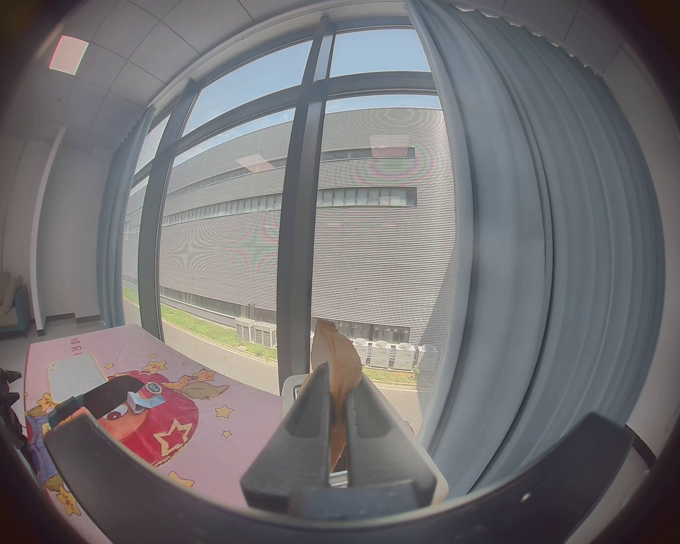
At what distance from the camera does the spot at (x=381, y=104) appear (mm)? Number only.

549

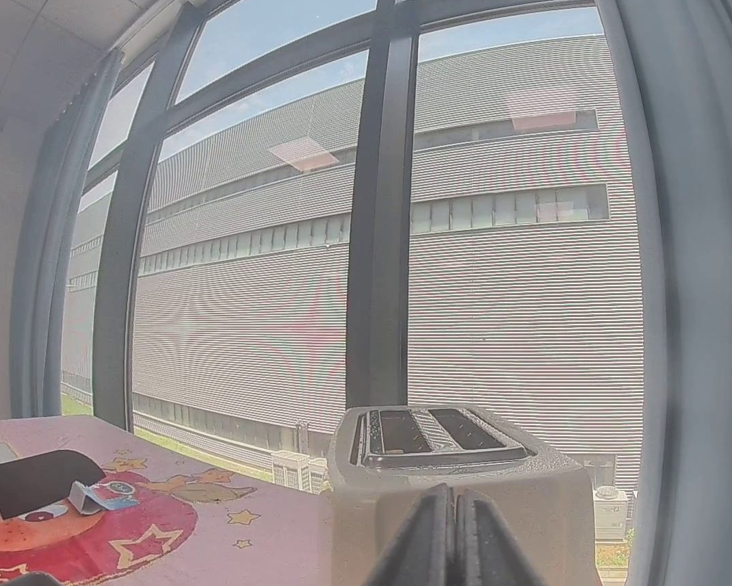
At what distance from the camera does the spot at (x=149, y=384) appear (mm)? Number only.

1323

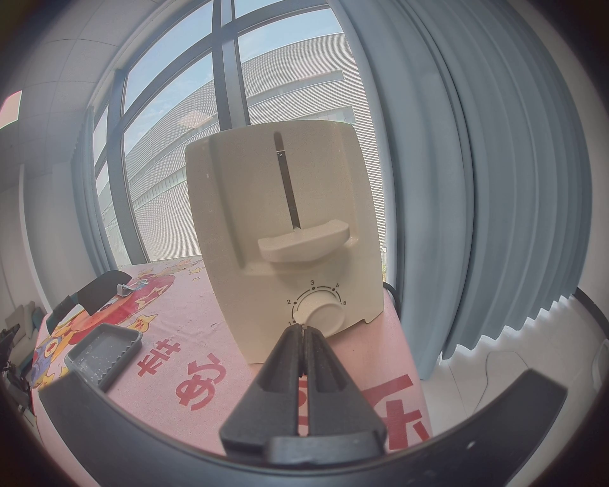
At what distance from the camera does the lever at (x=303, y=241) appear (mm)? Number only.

78

